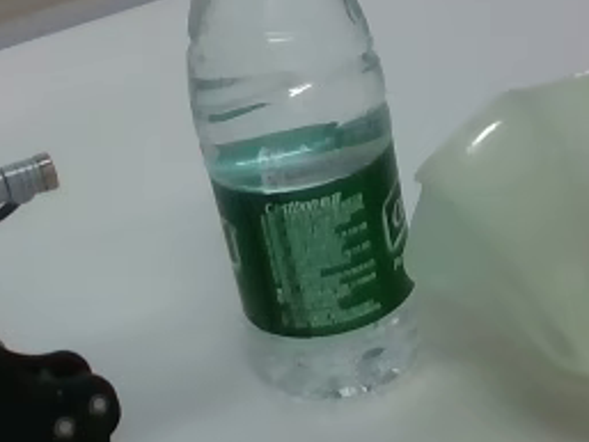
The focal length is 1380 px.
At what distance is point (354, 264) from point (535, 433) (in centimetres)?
7.6

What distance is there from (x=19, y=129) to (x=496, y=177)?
1.029 ft

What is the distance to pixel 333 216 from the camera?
42.0 centimetres

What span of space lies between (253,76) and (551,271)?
14.0cm

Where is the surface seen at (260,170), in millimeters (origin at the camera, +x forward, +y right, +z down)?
(415, -10, -15)

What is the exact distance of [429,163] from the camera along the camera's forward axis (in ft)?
1.566

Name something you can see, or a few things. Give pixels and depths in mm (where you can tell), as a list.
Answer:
- bottle (299,133): 410 mm
- green fruit plate (546,319)

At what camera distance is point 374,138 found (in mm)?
421

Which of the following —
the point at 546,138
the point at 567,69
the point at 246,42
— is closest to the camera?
the point at 246,42

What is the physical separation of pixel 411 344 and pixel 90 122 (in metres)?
0.301

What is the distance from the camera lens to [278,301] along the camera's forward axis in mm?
437

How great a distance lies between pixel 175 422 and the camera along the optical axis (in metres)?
0.463

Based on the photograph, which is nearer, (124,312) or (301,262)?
(301,262)

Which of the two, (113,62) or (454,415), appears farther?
(113,62)

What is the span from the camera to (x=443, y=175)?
475mm

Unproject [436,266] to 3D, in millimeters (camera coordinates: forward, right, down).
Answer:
(425, 44, 14)

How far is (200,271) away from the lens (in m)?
0.551

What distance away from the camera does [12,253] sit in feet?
1.954
